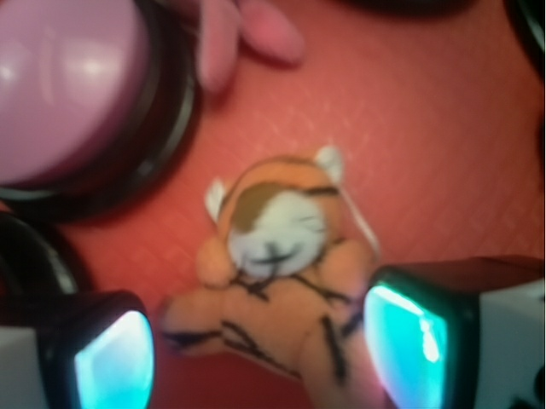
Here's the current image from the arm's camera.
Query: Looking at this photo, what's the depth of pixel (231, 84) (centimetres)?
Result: Roughly 9.7 centimetres.
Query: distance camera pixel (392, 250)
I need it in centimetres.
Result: It's roughly 8.7 centimetres from the lens.
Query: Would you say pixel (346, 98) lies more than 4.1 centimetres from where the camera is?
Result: Yes.
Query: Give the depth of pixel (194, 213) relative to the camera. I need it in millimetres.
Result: About 92 millimetres.
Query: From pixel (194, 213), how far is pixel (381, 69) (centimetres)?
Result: About 8.1 centimetres, straight-line.
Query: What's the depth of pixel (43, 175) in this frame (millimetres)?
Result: Roughly 66 millimetres.
